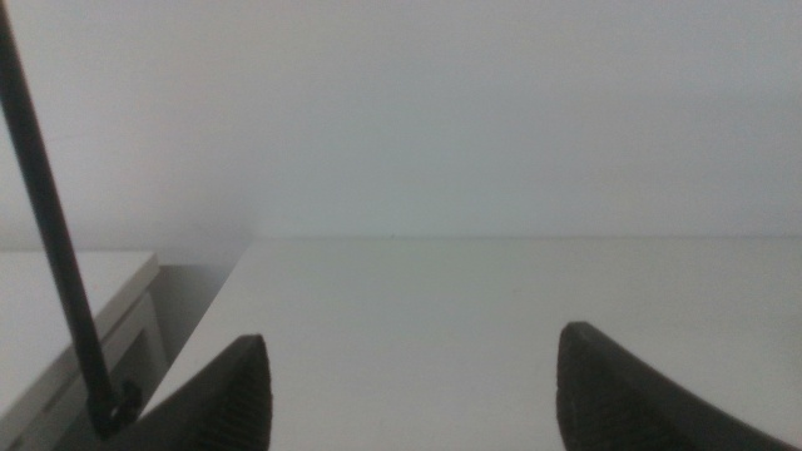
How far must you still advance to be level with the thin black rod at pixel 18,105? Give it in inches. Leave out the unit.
11.2
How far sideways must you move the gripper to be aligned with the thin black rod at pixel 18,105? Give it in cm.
25.9 left
